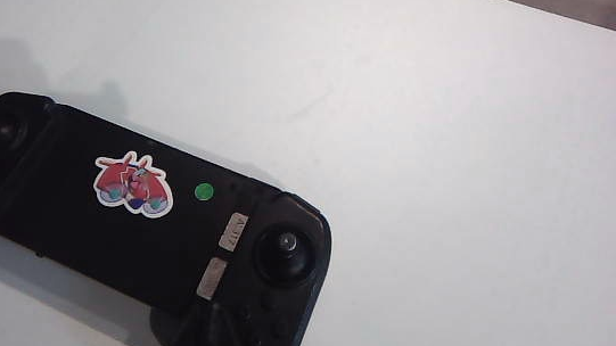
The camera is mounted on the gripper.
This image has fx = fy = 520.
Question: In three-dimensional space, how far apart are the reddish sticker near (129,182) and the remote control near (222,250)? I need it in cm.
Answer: 6.2 centimeters

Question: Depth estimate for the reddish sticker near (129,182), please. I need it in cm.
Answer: 27.1 centimeters

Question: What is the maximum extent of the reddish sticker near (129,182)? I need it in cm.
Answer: 4.0 centimeters

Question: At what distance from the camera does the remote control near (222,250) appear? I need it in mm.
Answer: 251 millimeters

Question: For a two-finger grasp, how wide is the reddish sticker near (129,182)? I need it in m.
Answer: 0.027 meters

